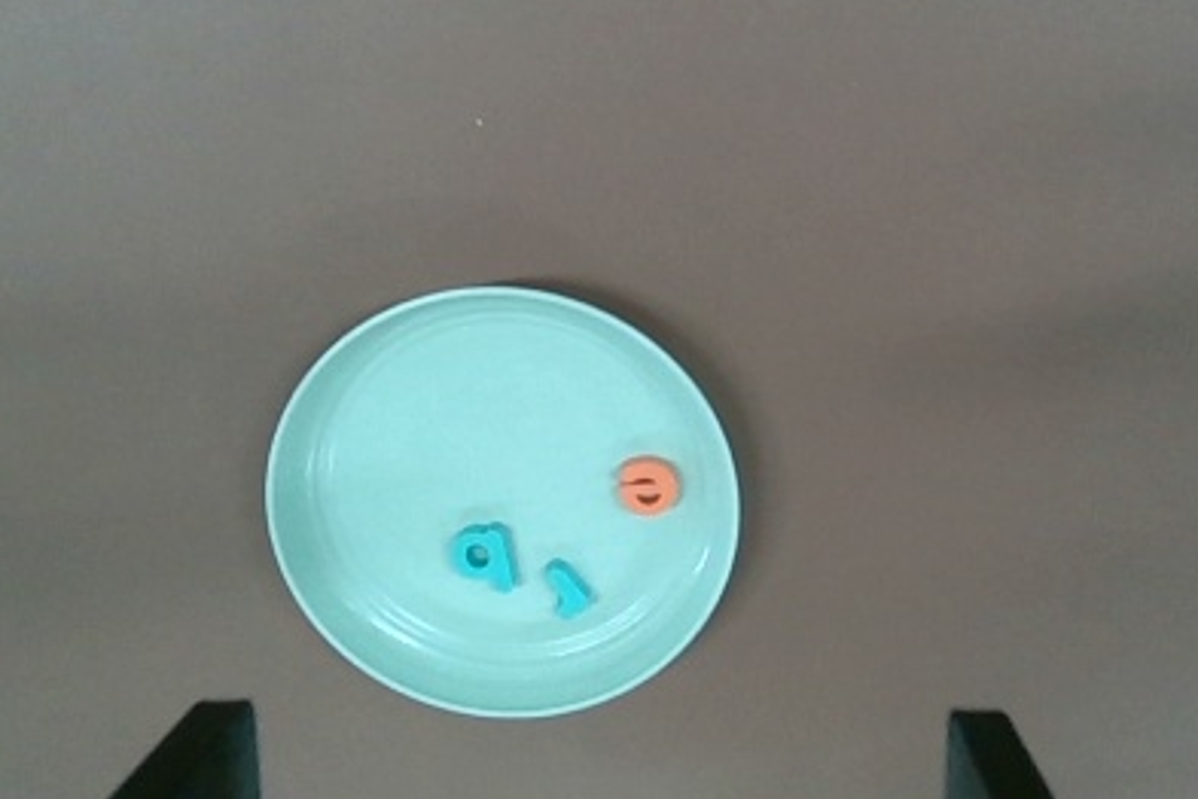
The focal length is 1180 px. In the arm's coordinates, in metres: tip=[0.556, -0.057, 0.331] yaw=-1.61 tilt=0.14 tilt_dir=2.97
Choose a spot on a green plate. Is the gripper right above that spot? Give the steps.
Green plate: at (364, 577)
Spot straight below the gripper: (669, 244)
Gap right in the picture ≈ -0.138 m
Gap up in the picture ≈ -0.148 m
Picture right, in the arm's axes = (cos(yaw), sin(yaw)) = (cos(-1.61), sin(-1.61)) = (-0.039, -0.999)
Picture up, in the arm's axes = (-sin(yaw), cos(yaw)) = (0.999, -0.039)
Move = gap right × picture right + gap up × picture up = -0.138 × (-0.039, -0.999) + (-0.148) × (0.999, -0.039) = (-0.142, 0.144) m
New position = tip + move = (0.556, -0.057) + (-0.142, 0.144) = (0.414, 0.087) m
Length of the move = √((-0.142)² + 0.144²) = 0.202 m
Lined up (within 0.02 m)? 0.202 ≥ 0.02, so no
